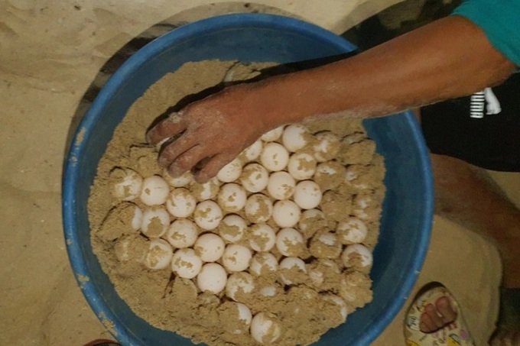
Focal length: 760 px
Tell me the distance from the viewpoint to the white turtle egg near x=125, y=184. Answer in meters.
Roughly 0.964 m from the viewpoint.
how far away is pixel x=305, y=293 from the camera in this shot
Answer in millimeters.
Somewhere near 976 mm.
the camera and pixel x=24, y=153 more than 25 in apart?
yep
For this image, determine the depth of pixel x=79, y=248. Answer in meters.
Its depth is about 0.912 m.
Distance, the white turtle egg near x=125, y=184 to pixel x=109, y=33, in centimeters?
24.3 cm or so.
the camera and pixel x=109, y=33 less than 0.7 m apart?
nope
